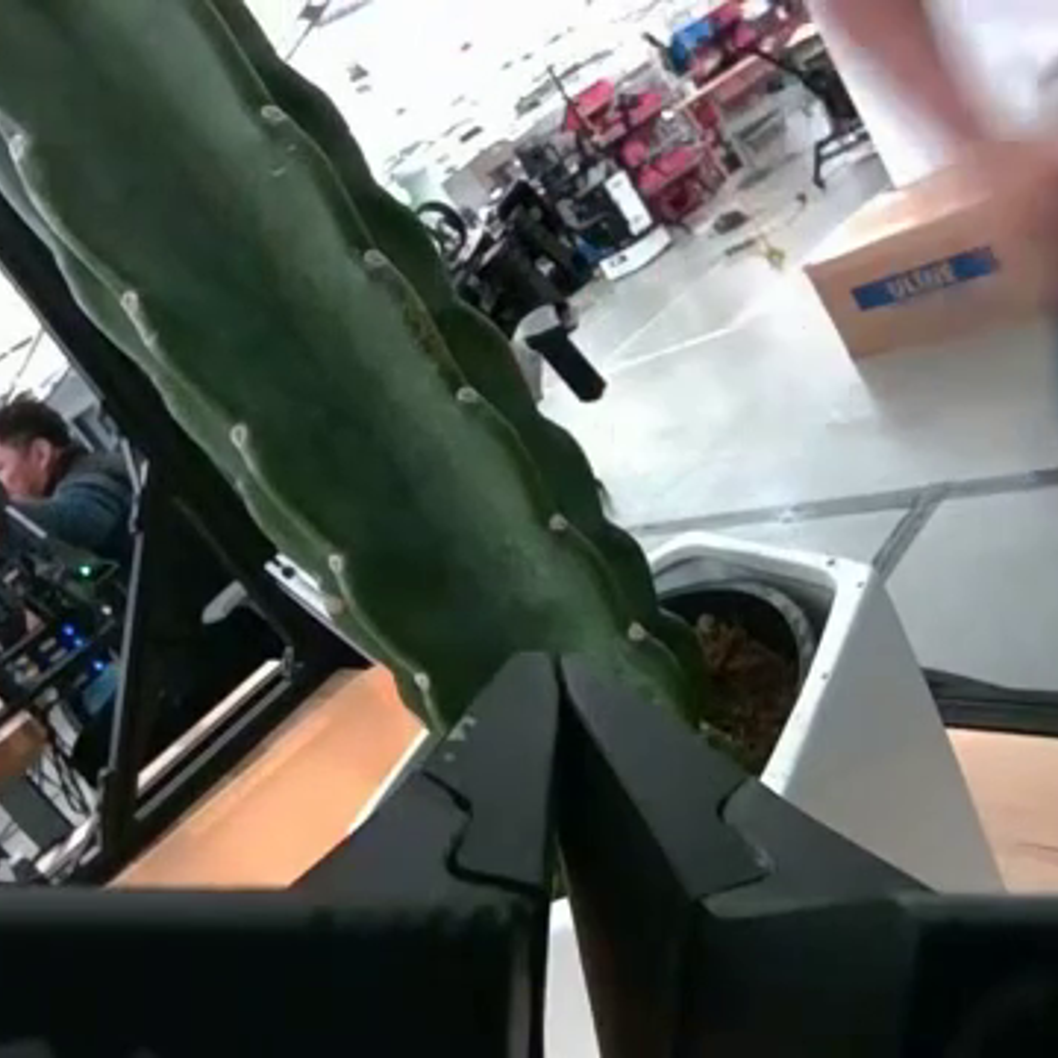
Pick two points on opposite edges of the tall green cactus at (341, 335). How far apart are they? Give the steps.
Physical span ≈ 6.0 cm
Edge pixels: (199, 442), (439, 263)
Span in pixels = sqrt((439 - 199)^2 + (442 - 263)^2) = 299 px
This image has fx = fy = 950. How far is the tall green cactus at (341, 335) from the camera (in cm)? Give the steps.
Distance from the camera = focal length * physical span / span in pixels = 950 * 6.0 / 299 = 19.1 cm
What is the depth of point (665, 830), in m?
0.067
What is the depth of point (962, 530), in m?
2.371
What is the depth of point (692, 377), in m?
4.454
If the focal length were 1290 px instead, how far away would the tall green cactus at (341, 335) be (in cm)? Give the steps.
Distance from the camera = focal length * physical span / span in pixels = 1290 * 6.0 / 299 = 25.9 cm
